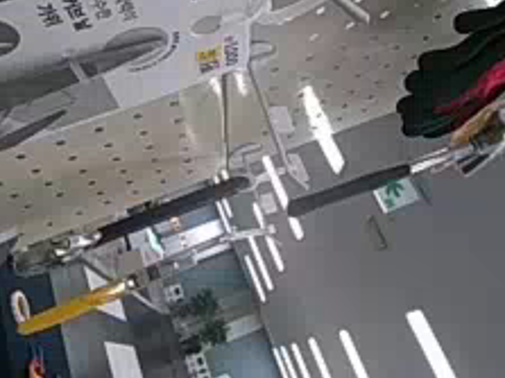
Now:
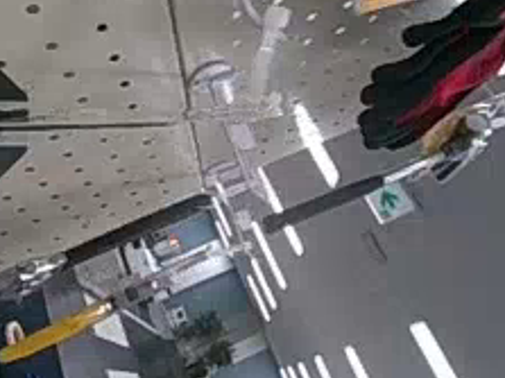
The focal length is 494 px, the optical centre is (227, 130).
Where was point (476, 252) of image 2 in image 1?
[479, 244]
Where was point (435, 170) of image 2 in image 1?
[461, 163]
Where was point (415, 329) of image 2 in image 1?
[411, 317]
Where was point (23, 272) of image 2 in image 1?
[58, 247]
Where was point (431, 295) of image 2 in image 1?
[430, 284]
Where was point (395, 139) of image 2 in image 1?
[434, 127]
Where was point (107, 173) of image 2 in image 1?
[136, 149]
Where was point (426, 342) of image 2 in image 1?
[422, 331]
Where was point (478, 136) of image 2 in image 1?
out of view
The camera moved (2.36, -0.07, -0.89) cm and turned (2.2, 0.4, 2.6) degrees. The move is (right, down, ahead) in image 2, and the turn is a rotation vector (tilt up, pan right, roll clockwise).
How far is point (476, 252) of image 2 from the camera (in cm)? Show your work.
Same point in image 1: (479, 244)
Lens distortion: small
With the camera's turn undone = (479, 244) rotated by (-2.2, -0.4, -2.6) degrees = (482, 252)
Parallax in x = 482 - 476 = 6 px, too small to triangulate
Depth ≈ 235.3 cm
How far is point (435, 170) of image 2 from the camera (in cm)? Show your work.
Same point in image 1: (461, 163)
Lens distortion: small
With the camera's turn undone = (461, 163) rotated by (-2.2, -0.4, -2.6) degrees = (459, 171)
Parallax in x = 459 - 435 = 24 px
Pixels from centre = 459 - 227 = 232 px
Depth = (focal length · move right - pixels from centre · move ahead) / parallax = (494 · 2.36 - 232 · (-0.89)) / 24 = (1165.84 - (-206.48)) / 24 = 1372.32 / 24 = 57.2 cm
